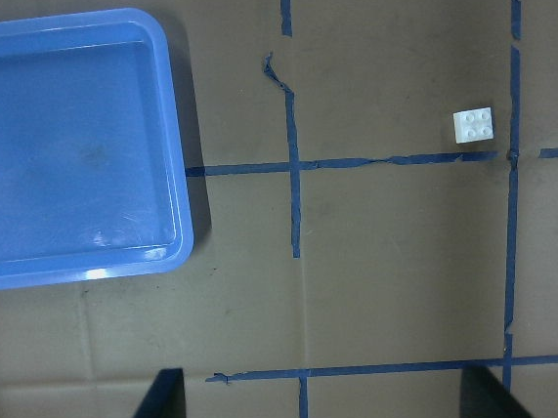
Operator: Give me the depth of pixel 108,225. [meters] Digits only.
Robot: 0.500
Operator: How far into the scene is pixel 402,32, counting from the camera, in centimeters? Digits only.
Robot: 46.5
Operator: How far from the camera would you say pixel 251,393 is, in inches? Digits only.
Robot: 20.8
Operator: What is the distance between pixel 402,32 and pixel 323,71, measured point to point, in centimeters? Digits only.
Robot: 9.0
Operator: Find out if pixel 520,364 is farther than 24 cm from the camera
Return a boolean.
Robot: True
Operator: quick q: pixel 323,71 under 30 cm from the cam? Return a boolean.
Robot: False
